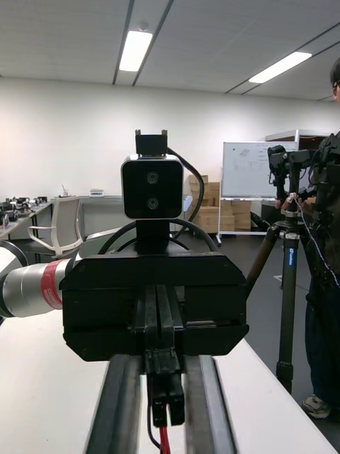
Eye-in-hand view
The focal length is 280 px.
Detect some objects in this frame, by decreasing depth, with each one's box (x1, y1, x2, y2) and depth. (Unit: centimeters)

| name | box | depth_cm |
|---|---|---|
| brown cardboard box | [209, 182, 220, 193] | 547.6 |
| brown cardboard box | [194, 215, 218, 226] | 540.0 |
| brown cardboard box | [234, 212, 251, 231] | 539.3 |
| brown cardboard box | [198, 206, 218, 218] | 536.9 |
| brown cardboard box | [231, 201, 251, 214] | 536.3 |
| brown cardboard box | [220, 215, 234, 224] | 535.1 |
| brown cardboard box | [220, 207, 234, 216] | 533.6 |
| brown cardboard box | [221, 200, 232, 208] | 532.1 |
| whiteboard | [221, 141, 298, 198] | 507.5 |
| beige office chair | [28, 196, 82, 258] | 305.4 |
| black camera tripod | [246, 148, 340, 394] | 97.8 |

